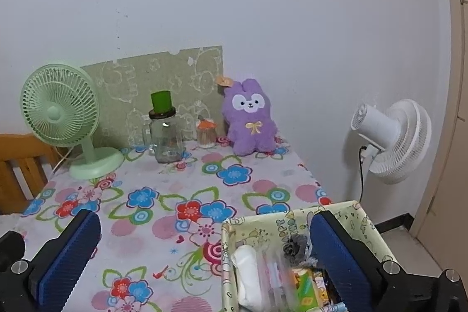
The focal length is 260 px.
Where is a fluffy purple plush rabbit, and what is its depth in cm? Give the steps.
Location: (250, 119)
Endpoints: (226, 122), (270, 113)
Span in pixels = √((270 − 226)² + (122 − 113)²) = 45 px
Actual span ≈ 12.5 cm
Depth = focal length × actual span ÷ span in pixels = 260 × 12.5 ÷ 45 = 72.2 cm
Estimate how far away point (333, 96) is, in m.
0.78
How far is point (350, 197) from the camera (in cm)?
95.9
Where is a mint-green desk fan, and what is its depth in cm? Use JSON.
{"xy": [65, 117], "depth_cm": 53.0}
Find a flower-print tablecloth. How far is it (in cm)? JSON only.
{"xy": [148, 229], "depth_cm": 45.1}
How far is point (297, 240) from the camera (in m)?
0.27
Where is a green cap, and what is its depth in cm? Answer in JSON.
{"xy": [161, 102], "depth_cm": 63.4}
